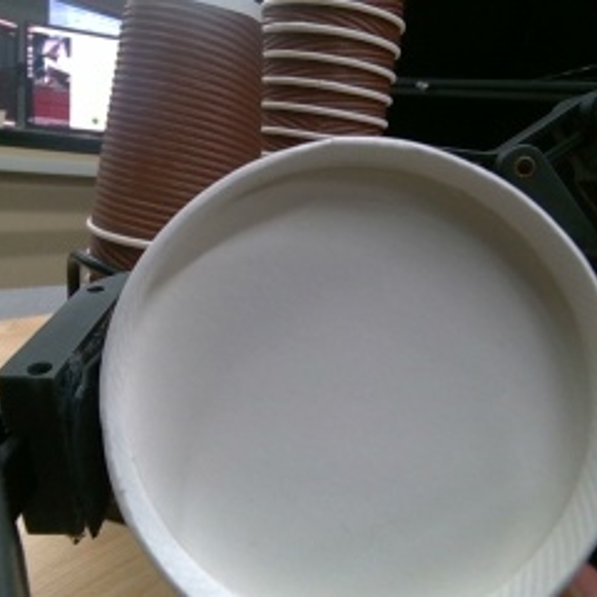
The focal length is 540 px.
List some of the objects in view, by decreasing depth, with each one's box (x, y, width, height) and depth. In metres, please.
1. computer monitor: [25, 22, 94, 110]; 1.946 m
2. brown ribbed paper cup: [87, 0, 174, 269]; 0.231 m

